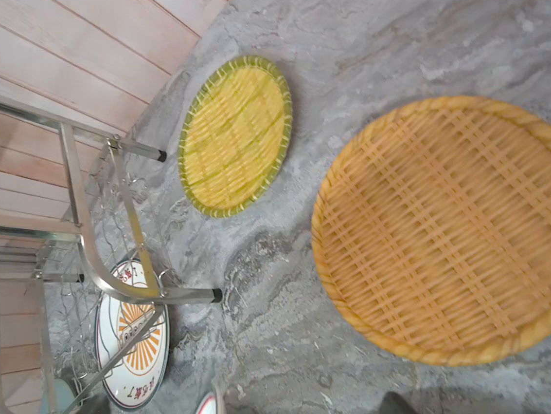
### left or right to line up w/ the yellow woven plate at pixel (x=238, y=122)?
left

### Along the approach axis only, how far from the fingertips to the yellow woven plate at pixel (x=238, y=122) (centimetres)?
35.4 cm

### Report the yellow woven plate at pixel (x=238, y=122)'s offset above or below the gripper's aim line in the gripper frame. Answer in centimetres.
up 1.5 cm

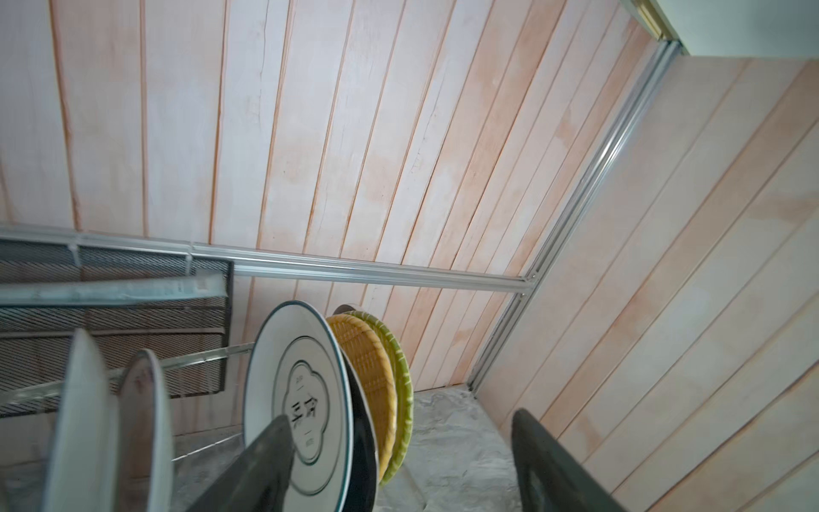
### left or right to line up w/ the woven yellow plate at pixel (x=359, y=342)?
left

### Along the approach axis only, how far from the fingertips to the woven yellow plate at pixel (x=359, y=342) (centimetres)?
17.7 cm

